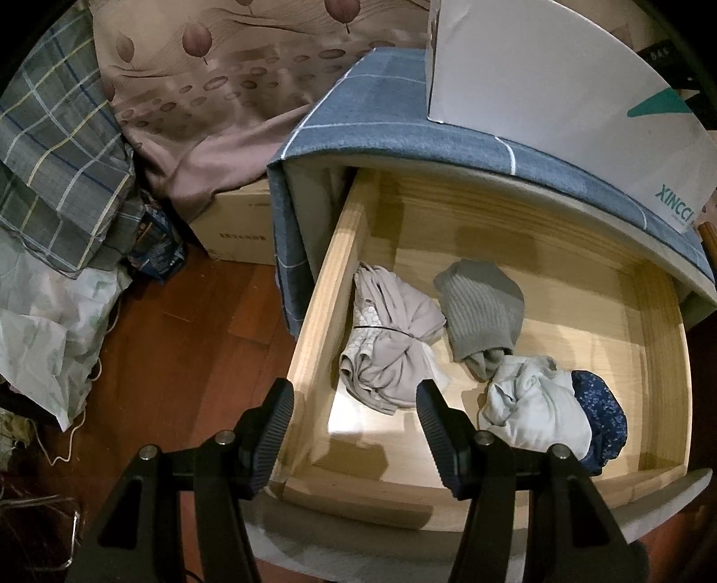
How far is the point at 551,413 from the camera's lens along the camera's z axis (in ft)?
0.489

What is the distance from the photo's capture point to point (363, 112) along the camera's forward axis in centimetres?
14.9

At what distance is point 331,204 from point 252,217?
14.14 inches

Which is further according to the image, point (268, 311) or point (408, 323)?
point (268, 311)

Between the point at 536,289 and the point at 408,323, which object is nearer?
the point at 408,323

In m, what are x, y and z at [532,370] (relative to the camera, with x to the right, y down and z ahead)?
(0.131, 0.045, 0.169)

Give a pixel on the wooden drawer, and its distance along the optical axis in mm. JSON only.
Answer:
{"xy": [323, 287], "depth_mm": 167}

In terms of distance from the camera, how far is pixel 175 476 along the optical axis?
0.058 meters

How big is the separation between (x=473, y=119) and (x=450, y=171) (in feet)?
0.182

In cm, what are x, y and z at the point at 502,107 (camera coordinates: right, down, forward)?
(9.2, -12.5, 11.8)

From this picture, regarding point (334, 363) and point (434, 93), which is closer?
point (434, 93)

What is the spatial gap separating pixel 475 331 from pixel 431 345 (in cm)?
3.9

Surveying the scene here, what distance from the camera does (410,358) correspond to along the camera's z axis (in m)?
0.182

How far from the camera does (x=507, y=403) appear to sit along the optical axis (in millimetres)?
168

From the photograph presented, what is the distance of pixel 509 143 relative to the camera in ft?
0.415

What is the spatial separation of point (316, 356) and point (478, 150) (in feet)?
0.477

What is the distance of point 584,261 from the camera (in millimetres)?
255

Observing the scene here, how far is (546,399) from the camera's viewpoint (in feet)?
0.513
